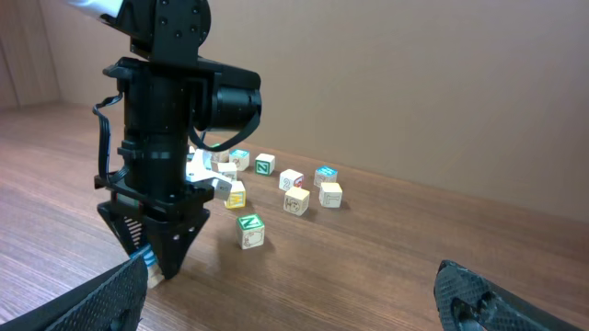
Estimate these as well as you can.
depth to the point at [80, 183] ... 49 centimetres.
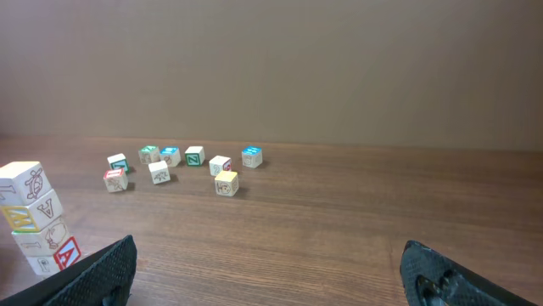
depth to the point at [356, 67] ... 55 centimetres.
